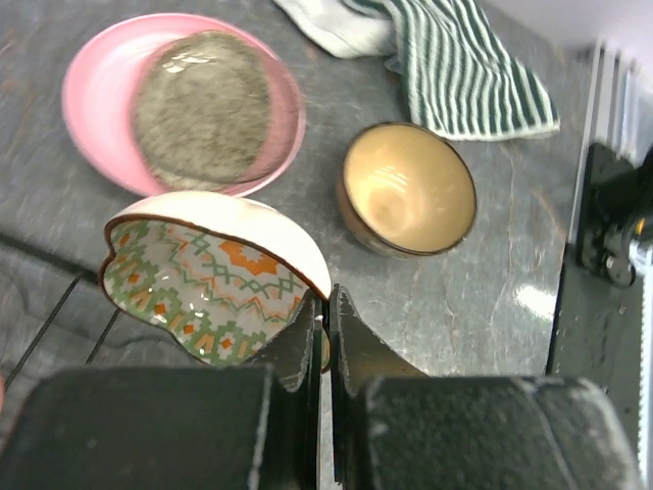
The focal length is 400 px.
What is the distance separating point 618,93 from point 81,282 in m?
0.748

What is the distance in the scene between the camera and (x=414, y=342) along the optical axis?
1.226 feet

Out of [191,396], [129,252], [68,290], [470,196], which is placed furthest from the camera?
[470,196]

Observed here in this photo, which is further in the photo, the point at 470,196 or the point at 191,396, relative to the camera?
the point at 470,196

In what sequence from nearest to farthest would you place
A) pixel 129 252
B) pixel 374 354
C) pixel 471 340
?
pixel 374 354
pixel 129 252
pixel 471 340

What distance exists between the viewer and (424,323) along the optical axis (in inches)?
15.12

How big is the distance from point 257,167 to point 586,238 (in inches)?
15.38

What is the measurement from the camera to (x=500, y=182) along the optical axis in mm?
473

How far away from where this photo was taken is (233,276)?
17.5 cm

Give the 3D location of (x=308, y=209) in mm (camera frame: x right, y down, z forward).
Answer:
(-23, -35, 385)

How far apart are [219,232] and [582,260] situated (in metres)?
0.471

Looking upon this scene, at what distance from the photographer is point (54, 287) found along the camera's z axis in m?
0.299

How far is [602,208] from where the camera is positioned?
48.6 centimetres

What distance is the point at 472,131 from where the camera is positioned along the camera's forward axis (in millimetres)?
477

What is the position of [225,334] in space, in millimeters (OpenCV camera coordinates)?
(-48, 40, 181)

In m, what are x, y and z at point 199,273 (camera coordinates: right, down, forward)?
(-0.059, 0.012, 0.176)

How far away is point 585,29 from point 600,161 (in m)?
0.251

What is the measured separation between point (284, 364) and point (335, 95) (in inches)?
16.03

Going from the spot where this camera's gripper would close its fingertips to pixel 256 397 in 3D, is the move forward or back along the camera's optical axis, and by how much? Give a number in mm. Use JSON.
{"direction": "back", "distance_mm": 115}

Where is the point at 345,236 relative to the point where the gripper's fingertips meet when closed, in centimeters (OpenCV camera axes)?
(1.4, -2.8, 23.8)

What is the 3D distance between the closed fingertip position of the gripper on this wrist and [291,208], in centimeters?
24.0

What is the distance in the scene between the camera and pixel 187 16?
0.379 metres

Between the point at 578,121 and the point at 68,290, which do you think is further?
the point at 578,121

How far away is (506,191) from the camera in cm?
47.1

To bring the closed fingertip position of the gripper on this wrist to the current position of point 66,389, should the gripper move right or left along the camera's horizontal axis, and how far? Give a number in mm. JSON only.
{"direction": "left", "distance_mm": 21}

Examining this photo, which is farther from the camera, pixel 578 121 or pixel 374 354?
pixel 578 121

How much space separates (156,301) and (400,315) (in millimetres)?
250
